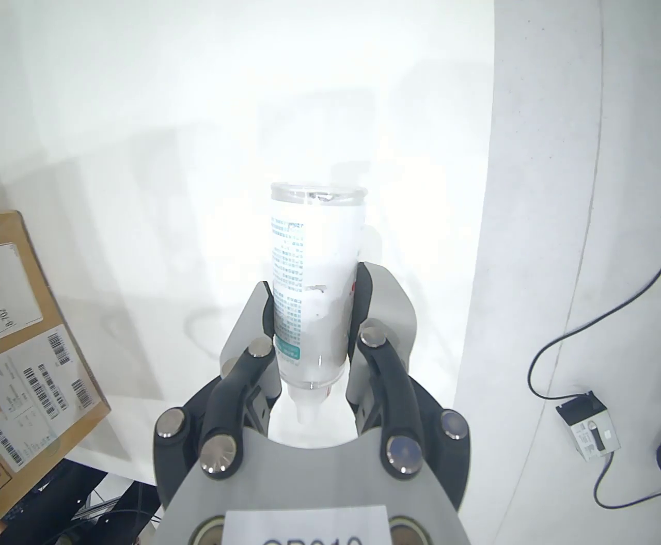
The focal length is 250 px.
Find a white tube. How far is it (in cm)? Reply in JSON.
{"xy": [317, 224], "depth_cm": 8.6}
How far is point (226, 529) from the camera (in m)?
0.04
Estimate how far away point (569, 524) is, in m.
1.00
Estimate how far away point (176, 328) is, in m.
0.21
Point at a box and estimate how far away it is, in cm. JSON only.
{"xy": [51, 398], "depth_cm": 21.7}
